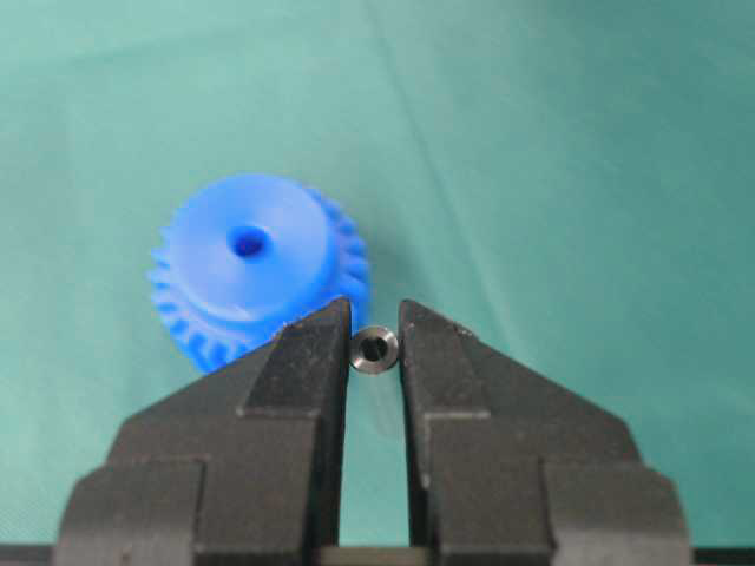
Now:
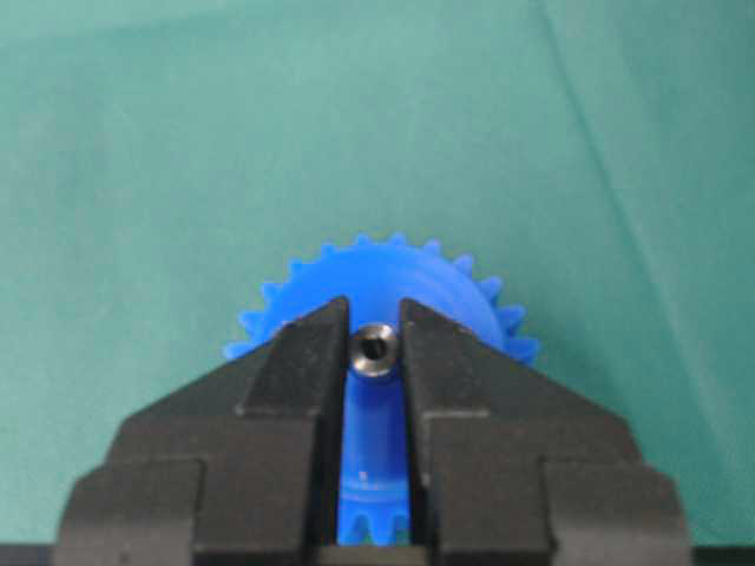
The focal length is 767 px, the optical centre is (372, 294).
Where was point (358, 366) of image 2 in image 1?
moved
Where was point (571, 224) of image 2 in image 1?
[401, 177]
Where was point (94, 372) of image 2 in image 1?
[64, 289]
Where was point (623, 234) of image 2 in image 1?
[436, 182]
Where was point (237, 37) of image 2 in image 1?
[166, 63]
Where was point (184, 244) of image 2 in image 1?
[128, 203]
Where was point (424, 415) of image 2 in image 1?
on the gripper
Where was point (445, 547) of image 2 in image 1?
on the gripper
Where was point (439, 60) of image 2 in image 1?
[312, 74]
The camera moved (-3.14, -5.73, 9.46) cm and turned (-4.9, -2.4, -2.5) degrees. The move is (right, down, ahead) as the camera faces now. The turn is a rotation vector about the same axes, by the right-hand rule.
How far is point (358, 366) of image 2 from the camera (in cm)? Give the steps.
In image 1: it moved, so can't triangulate
Estimated depth ≈ 15.0 cm
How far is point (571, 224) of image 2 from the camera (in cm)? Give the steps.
In image 1: (401, 177)
Lens distortion: small
With the camera's turn undone = (401, 177) rotated by (4.9, 2.4, 2.5) degrees = (441, 111)
Parallax in x = 441 - 571 = -130 px
Pixels from centre = 441 - 372 = 69 px
Depth = (focal length · move right - pixels from centre · move ahead) / parallax = (767 · (-3.14) - 69 · 9.46) / (-130) = (-2408.38 - 652.74) / (-130) = -3061.12 / (-130) = 23.5 cm
